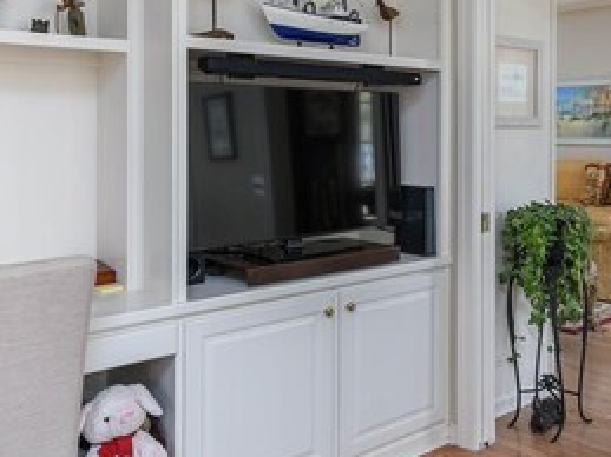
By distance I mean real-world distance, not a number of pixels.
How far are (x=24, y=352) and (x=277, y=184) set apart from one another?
1.01 m

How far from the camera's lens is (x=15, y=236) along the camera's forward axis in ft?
8.64

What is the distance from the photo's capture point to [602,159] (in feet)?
21.9

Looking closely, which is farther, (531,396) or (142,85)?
(531,396)

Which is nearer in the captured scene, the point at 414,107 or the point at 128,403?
the point at 128,403

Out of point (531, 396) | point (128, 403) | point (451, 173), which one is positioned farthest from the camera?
point (531, 396)

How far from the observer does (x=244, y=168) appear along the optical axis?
103 inches

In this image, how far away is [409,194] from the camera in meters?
3.05

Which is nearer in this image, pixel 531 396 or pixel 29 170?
pixel 29 170

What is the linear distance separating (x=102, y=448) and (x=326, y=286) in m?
0.83

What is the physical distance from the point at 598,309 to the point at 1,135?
12.6ft

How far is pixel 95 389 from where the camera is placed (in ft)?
8.91

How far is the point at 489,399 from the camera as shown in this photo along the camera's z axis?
3.04 meters

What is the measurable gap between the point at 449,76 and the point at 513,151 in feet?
2.08

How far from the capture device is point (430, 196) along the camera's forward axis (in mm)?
2986

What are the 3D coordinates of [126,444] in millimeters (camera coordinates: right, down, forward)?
(-500, 630, 2421)

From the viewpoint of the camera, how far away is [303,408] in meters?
2.67

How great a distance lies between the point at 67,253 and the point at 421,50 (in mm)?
1529

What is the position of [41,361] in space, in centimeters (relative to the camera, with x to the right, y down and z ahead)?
(-62, 31, 202)

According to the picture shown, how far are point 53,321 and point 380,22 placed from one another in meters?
1.84

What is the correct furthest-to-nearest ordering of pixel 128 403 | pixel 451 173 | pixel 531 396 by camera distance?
1. pixel 531 396
2. pixel 451 173
3. pixel 128 403

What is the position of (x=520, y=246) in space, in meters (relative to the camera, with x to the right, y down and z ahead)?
(0.93, 0.08, 3.06)

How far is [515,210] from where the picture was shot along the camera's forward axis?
3.15 m
